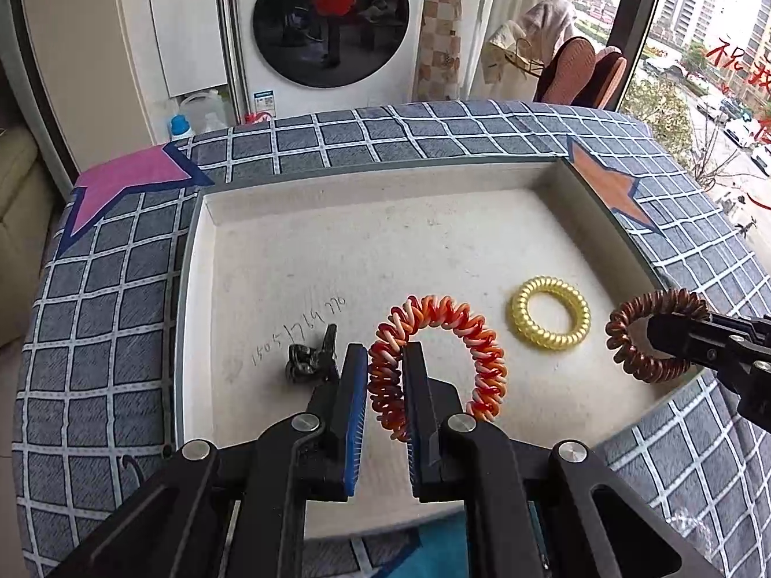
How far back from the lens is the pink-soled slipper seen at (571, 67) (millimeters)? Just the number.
676
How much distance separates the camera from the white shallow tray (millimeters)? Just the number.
221
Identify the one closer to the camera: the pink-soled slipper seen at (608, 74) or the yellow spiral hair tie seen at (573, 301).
yellow spiral hair tie
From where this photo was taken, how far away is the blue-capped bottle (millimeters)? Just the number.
912
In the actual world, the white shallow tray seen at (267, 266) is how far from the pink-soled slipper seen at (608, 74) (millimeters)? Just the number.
937
